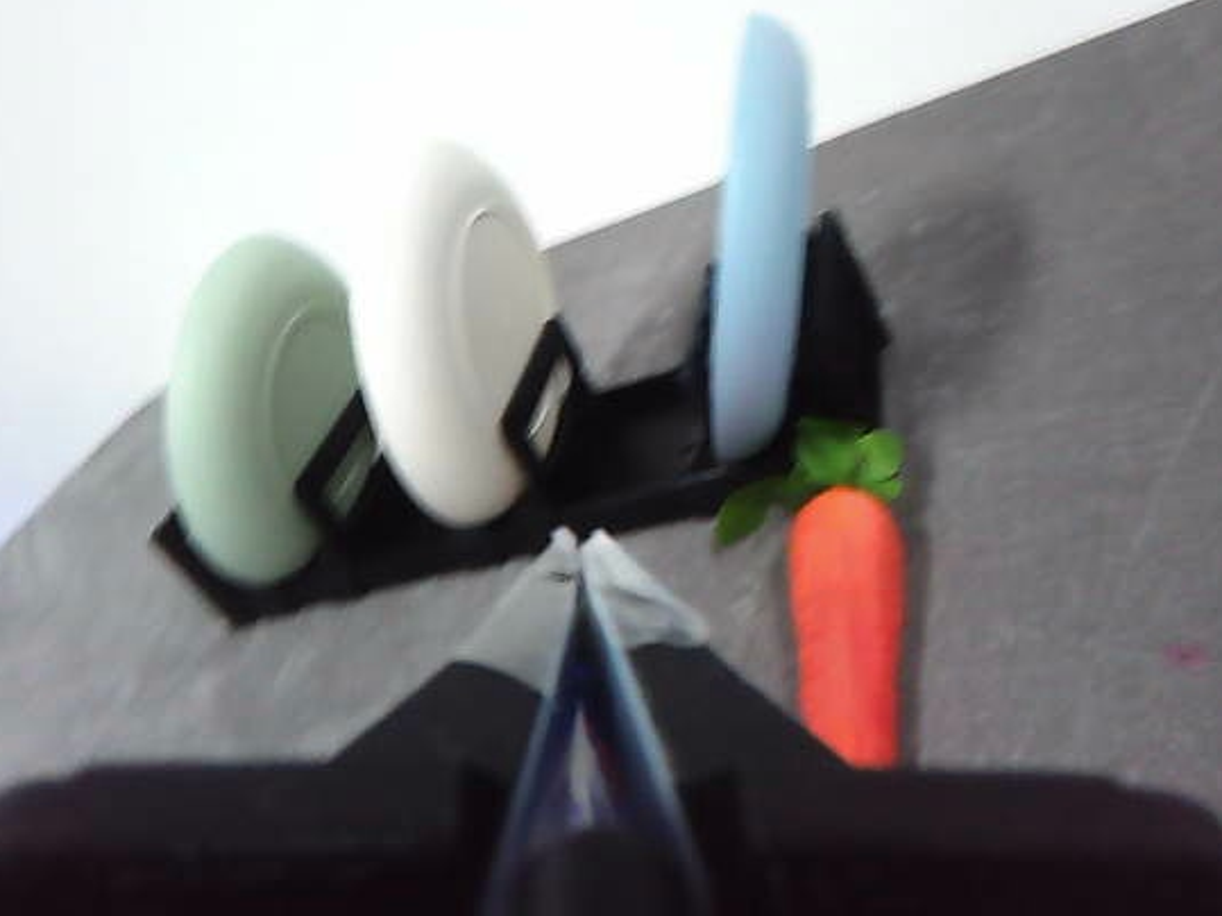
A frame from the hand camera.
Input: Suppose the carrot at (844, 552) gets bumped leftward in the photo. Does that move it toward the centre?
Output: Yes
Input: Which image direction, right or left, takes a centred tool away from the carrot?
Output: Left
